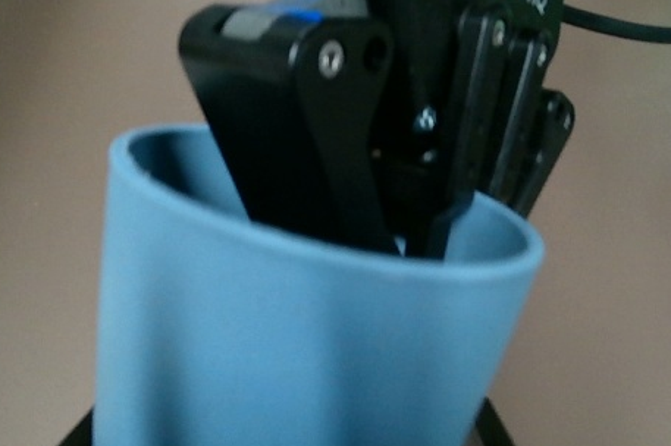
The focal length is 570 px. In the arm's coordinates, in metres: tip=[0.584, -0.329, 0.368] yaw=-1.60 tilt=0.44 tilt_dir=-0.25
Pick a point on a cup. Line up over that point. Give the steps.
Cup: pixel (301, 363)
Spot straight below the gripper: (299, 407)
Gap right in the image ≈ -0.003 m
Gap up in the image ≈ 0.008 m
Image right, in the arm's axes = (cos(yaw), sin(yaw)) = (cos(-1.60), sin(-1.60)) = (-0.029, -1.000)
Image up, in the arm's axes = (-sin(yaw), cos(yaw)) = (1.000, -0.029)
Move = gap right * image right + gap up * image up = -0.003 * (-0.029, -1.000) + 0.008 * (1.000, -0.029) = (0.008, 0.003) m
Target = tip + move = (0.584, -0.329) + (0.008, 0.003) = (0.592, -0.326) m
Length of the move = sqrt(0.008^2 + 0.003^2) = 0.009 m
Already lined up (within 0.02 m)? 0.009 < 0.02, so yes
